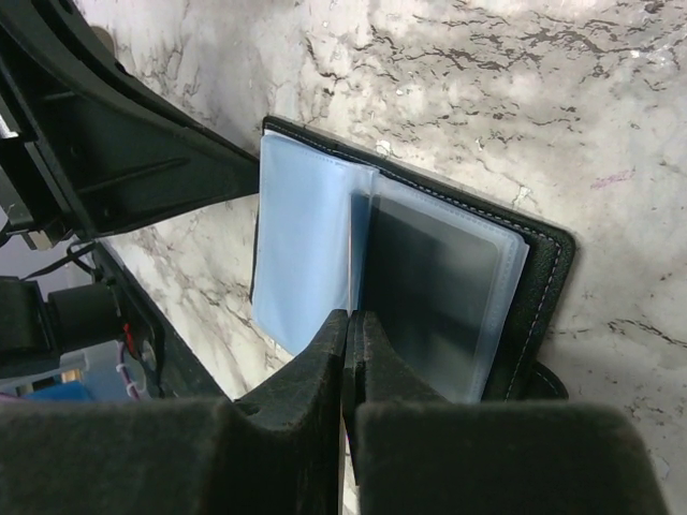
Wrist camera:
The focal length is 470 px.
Can you measure point (682, 376) to point (666, 186)? (Unit: m)
Answer: Best guess: 0.047 metres.
Estimate, in the real 3D scene, the distance from point (155, 349) to point (528, 371). (Unit: m)
Answer: Just about 0.382 metres.
Distance of point (162, 140) relative to point (609, 358)? (Unit: m)
Answer: Roughly 0.196 metres.
the depth at point (162, 140)? (Unit: m)
Answer: Approximately 0.213 metres.
